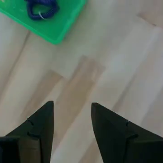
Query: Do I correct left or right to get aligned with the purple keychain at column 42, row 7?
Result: Left.
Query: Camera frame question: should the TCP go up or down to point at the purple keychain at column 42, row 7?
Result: Up.
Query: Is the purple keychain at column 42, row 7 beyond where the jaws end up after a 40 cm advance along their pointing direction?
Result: No.
